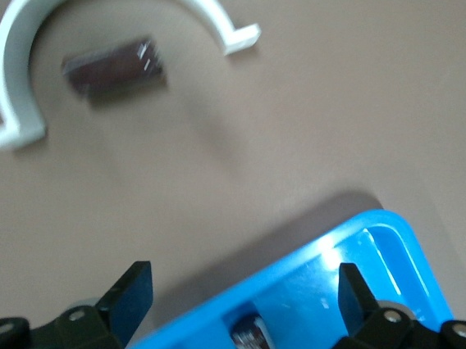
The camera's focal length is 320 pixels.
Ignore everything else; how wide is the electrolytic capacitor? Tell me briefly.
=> roughly 1.1 in
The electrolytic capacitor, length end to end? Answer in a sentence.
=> It comes to about 2.5 in.
